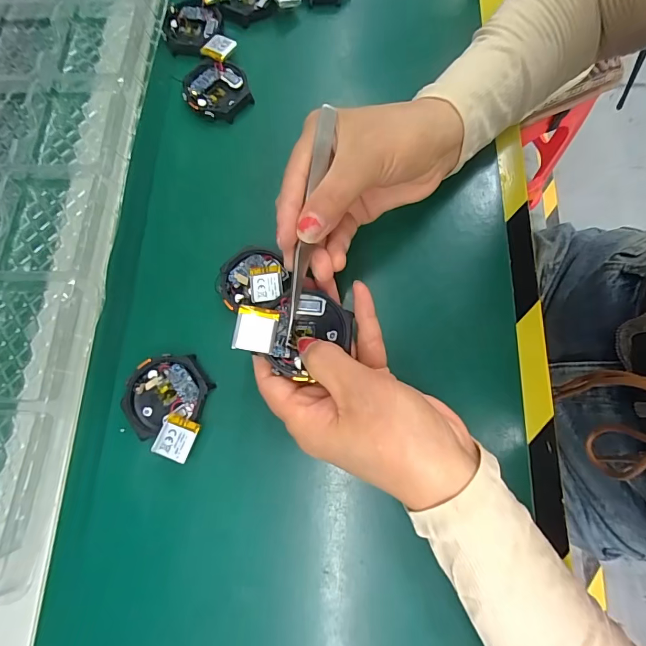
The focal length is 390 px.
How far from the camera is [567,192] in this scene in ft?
3.86

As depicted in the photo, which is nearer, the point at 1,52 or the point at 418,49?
the point at 1,52

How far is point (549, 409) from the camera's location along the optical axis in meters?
0.25

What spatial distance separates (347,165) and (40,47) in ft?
0.86

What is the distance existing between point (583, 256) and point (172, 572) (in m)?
0.47

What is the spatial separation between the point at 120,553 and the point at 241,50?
1.236ft

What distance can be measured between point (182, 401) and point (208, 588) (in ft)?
0.35

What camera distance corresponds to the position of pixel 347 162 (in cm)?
20.1

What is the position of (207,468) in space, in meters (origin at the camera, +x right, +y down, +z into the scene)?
(-0.072, 0.090, 0.247)

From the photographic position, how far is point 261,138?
0.30 meters

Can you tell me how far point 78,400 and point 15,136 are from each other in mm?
194

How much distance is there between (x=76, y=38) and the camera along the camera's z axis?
11.01 inches

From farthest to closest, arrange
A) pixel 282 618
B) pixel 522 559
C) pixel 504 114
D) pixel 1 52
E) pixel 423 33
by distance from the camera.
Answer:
pixel 423 33 > pixel 1 52 > pixel 504 114 > pixel 282 618 > pixel 522 559

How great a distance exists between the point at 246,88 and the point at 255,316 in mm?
209

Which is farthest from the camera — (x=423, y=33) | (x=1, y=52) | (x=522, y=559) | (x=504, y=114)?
(x=423, y=33)

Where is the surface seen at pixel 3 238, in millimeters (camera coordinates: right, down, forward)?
(-199, -53, 242)

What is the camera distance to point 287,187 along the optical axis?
0.672 ft

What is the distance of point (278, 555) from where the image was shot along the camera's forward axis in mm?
233

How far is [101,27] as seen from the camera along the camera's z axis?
0.28m

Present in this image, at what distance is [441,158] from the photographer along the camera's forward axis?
0.740 ft

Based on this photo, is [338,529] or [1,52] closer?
[338,529]

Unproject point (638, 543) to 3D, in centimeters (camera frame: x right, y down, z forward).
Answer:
(29.9, 20.9, 38.0)

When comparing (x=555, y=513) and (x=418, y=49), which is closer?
(x=555, y=513)
